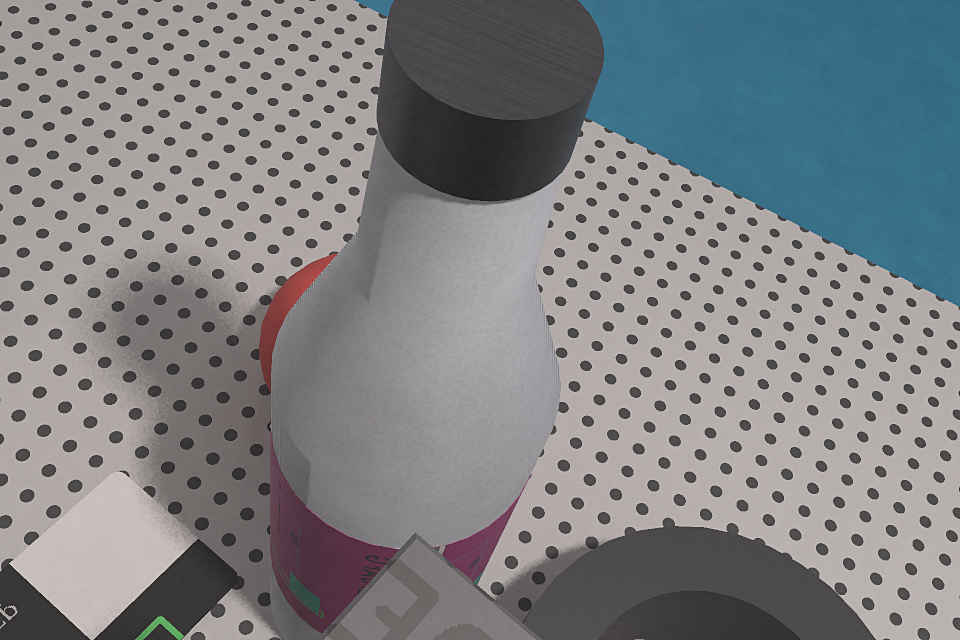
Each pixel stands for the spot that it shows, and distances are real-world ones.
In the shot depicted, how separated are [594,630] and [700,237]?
0.19 metres

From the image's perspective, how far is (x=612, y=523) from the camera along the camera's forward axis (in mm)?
367

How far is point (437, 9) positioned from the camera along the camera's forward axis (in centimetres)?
15.1

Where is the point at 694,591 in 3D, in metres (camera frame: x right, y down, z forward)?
(0.060, 0.076, 0.308)

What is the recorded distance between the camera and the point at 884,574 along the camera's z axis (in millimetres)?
374

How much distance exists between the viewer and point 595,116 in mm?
1534

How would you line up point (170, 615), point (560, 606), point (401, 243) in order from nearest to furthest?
point (401, 243)
point (560, 606)
point (170, 615)

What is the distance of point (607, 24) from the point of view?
1.64 m

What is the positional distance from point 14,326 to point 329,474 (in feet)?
0.68

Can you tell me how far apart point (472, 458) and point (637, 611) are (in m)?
0.13

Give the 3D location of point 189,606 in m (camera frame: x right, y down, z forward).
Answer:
(-0.087, 0.086, 0.330)

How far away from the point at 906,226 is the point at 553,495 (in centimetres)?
129.4

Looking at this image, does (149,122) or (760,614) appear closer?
(760,614)

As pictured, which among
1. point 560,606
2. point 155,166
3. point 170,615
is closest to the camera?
point 560,606

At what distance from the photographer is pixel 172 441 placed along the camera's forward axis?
0.36 metres

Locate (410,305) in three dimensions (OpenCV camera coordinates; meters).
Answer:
(-0.011, -0.002, 0.180)

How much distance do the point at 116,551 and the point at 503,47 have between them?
0.798ft

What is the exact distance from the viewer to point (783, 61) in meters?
1.66

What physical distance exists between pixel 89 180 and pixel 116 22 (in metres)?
0.08

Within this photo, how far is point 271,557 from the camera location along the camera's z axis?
298 millimetres

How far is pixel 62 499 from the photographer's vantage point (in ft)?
1.12

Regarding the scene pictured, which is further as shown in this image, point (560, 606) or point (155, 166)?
point (155, 166)
